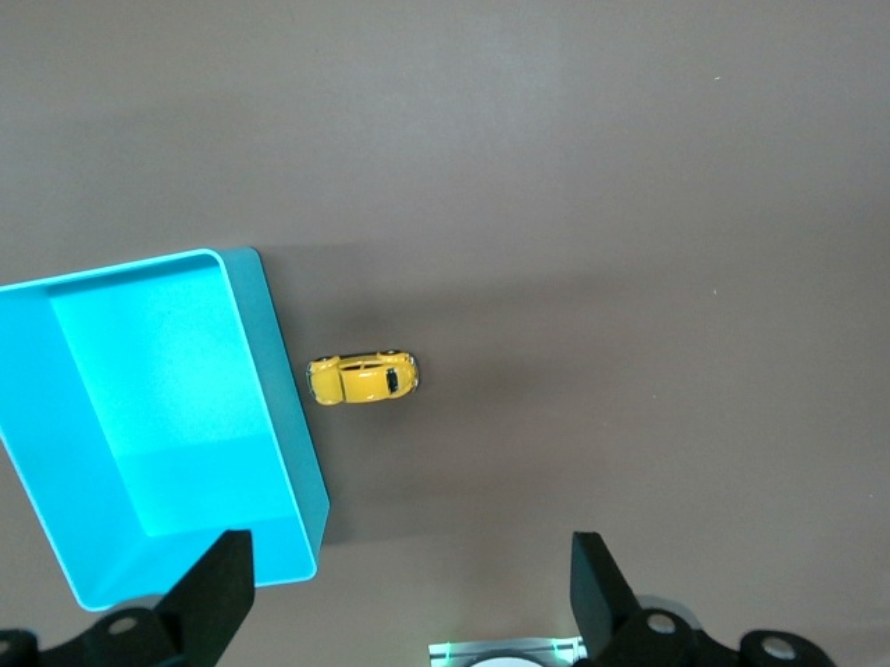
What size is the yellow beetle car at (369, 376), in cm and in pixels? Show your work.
True size ~ 10.9 cm
Edges: (308, 383), (418, 372)
Size in the image = sqrt((418 - 308)**2 + (383 - 372)**2) = 111 px
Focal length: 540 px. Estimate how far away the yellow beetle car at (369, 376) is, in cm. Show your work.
Distance = focal length * true size / size in the image = 540 * 10.9 / 111 = 53.0 cm
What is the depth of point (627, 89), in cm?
46.7
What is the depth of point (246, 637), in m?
0.67
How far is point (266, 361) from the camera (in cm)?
48.0
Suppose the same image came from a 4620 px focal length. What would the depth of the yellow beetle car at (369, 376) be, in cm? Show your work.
Distance = focal length * true size / size in the image = 4620 * 10.9 / 111 = 453.7 cm
